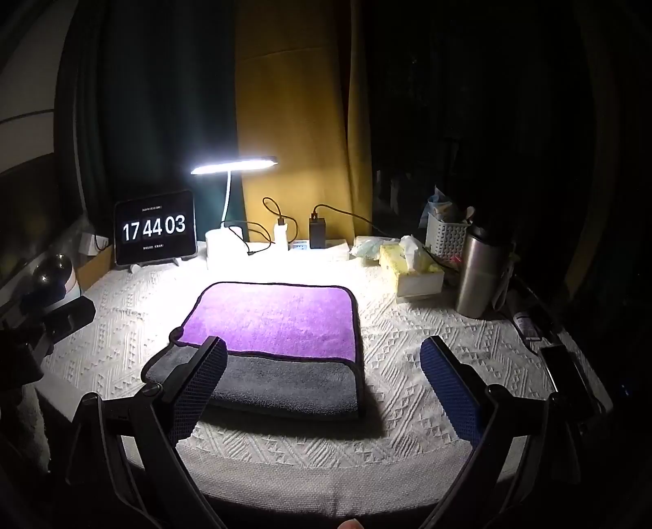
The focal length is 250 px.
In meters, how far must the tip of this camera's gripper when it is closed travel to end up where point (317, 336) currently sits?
0.26

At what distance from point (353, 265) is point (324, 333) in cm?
24.2

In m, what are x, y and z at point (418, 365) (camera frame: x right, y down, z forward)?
(0.137, 0.143, 0.325)

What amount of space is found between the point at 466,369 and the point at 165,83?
0.80 meters

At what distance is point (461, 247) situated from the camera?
54.5 cm

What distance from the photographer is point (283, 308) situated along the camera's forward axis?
440mm

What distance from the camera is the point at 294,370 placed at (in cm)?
31.2

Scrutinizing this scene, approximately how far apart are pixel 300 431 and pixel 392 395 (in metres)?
0.12

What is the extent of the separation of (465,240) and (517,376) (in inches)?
9.68

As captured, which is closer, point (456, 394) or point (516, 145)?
point (456, 394)

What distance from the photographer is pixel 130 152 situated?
1.637ft

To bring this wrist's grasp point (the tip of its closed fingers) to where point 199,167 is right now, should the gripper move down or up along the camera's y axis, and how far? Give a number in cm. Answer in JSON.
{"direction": "up", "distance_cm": 19.9}

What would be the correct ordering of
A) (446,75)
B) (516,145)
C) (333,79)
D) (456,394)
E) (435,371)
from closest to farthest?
1. (456,394)
2. (435,371)
3. (333,79)
4. (446,75)
5. (516,145)

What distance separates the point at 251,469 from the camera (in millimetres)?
193

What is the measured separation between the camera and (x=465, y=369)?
79 mm

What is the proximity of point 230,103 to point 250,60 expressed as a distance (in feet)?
0.40

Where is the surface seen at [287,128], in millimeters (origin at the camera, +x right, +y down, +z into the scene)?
(-79, -305, 492)

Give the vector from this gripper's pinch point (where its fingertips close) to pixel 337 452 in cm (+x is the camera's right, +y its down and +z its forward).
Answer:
(1.4, 16.7, 8.9)

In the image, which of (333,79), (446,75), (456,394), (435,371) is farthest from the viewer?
(446,75)

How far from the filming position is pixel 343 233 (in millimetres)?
651

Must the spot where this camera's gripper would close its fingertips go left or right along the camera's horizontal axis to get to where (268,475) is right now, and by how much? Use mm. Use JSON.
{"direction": "left", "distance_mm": 58}

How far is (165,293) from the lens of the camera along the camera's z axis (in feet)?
1.51

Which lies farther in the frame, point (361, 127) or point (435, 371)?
point (361, 127)

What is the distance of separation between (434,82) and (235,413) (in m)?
0.80

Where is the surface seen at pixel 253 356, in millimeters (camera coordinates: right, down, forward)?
(-100, 129, 330)

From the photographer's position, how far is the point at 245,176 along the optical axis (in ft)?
1.89

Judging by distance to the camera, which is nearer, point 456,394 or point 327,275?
point 456,394
